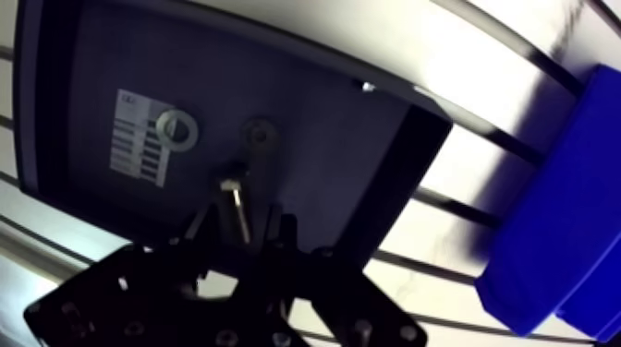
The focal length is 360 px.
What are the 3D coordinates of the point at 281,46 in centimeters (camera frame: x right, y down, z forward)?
(-1.0, -5.2, 12.8)

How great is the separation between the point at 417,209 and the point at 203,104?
13.1cm

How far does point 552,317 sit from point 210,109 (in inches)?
13.49

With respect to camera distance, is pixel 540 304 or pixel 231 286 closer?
pixel 540 304

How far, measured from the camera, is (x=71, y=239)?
22.5cm

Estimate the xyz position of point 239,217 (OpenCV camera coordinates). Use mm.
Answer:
(-35, 18, 184)

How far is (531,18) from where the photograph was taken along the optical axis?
13.7 centimetres

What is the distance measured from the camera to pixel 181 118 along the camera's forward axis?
165 millimetres

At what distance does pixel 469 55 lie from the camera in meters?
0.152

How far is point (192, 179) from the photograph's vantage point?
7.30 inches

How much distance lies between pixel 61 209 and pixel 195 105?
106mm

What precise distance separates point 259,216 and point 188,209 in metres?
0.041

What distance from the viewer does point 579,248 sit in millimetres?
134

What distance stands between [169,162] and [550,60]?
219mm

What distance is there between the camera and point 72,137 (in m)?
0.173

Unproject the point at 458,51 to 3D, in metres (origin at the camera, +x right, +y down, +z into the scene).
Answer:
(0.073, -0.064, 0.151)

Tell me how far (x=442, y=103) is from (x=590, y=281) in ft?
0.592

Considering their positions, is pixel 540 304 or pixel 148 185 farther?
pixel 148 185

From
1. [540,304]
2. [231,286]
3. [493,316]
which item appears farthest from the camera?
[231,286]

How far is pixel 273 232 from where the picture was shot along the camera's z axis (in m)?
0.151

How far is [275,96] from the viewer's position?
161 mm

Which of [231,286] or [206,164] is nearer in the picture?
[206,164]

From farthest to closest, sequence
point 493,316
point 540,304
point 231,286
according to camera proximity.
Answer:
point 231,286 → point 493,316 → point 540,304
